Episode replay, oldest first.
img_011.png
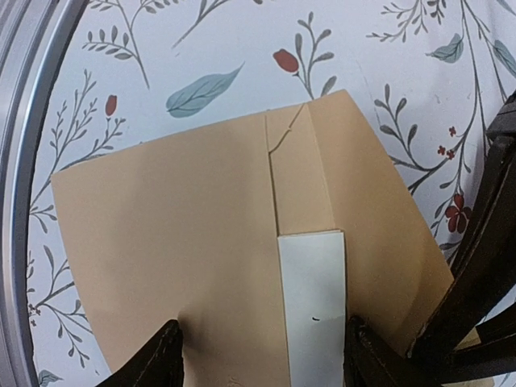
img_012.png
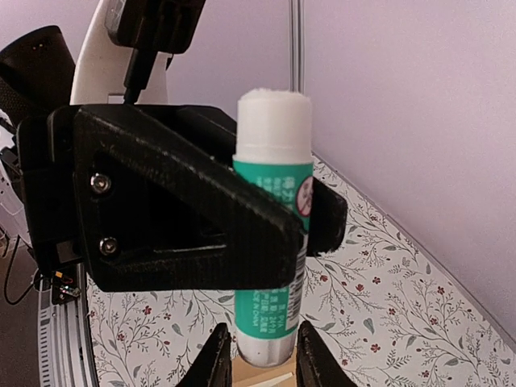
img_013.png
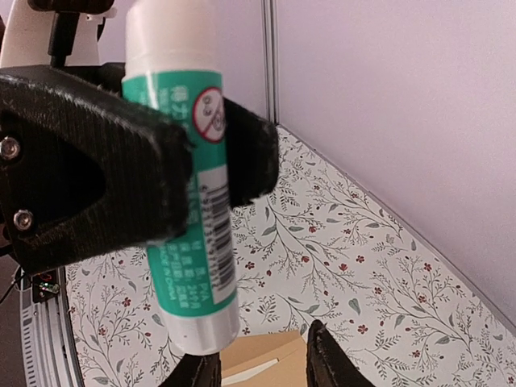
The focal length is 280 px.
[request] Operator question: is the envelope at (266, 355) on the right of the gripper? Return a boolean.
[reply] true
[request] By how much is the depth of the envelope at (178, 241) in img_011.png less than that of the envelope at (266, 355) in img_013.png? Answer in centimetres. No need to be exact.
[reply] 28 centimeters
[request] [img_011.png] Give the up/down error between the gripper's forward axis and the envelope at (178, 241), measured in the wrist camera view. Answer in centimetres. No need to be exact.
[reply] up 3 centimeters
